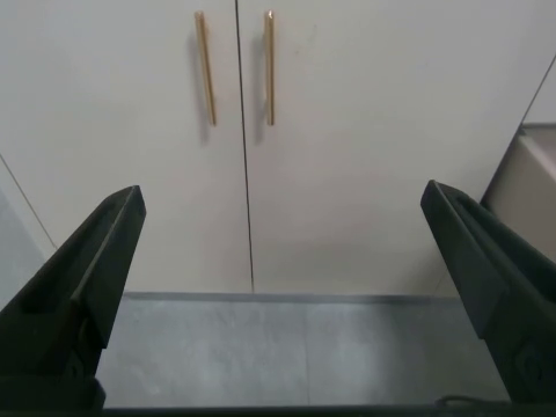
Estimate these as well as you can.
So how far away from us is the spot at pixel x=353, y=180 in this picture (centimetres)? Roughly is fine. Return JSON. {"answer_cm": 62}
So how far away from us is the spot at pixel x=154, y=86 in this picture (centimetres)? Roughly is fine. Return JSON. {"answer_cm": 50}
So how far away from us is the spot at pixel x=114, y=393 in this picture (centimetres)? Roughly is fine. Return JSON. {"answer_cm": 77}
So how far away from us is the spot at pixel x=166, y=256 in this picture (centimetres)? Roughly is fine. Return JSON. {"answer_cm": 74}
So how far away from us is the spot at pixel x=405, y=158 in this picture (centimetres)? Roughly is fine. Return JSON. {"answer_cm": 59}
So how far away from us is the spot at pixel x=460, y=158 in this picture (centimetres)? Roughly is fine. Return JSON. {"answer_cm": 59}
